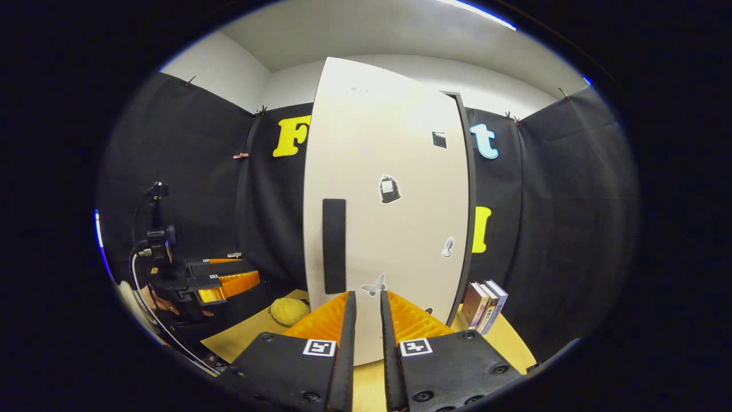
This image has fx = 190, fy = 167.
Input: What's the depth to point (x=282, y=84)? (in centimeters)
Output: Looks like 94 cm.
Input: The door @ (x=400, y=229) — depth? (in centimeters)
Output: 29 cm.
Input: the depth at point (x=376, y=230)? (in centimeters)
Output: Point (x=376, y=230) sits about 27 cm away.
